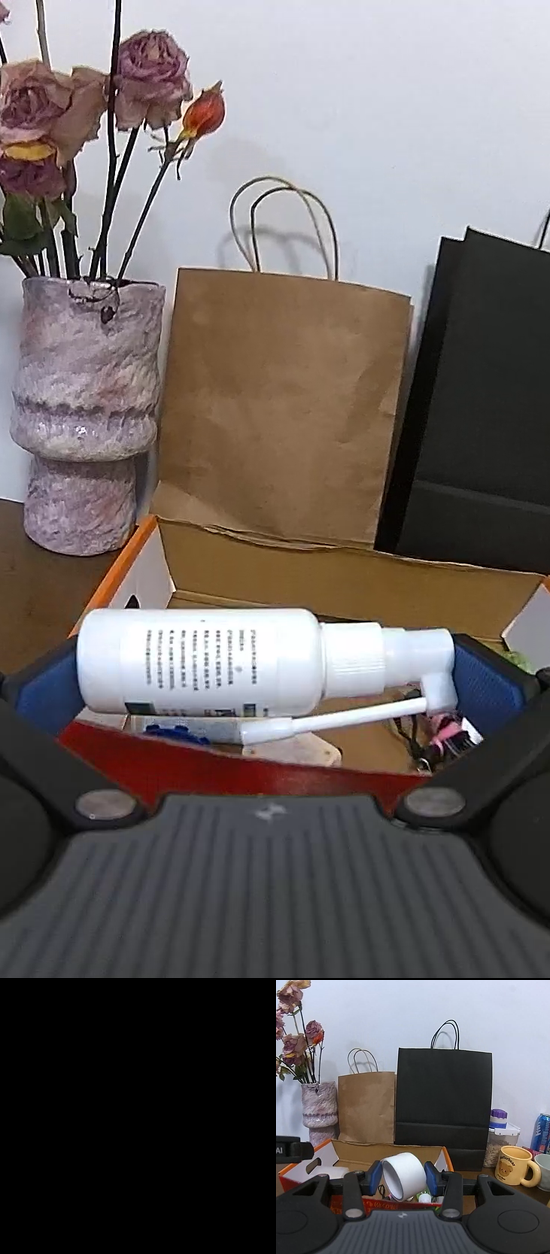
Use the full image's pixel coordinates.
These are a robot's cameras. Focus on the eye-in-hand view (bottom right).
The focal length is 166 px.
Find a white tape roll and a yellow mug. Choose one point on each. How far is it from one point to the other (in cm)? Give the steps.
White tape roll: pixel (405, 1176), depth ≈ 12.6 cm
Yellow mug: pixel (514, 1165), depth ≈ 32.6 cm
Gap in the image plane ≈ 27.2 cm
Depth gap = 32.6 − 12.6 = 20.0 cm
Straight-line distance = √(gap in the image plane² + depth gap²) = √(27.2² + 20.0²) = 33.8 cm
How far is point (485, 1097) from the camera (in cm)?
38.0
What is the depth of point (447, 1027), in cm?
45.4
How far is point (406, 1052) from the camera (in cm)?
40.4
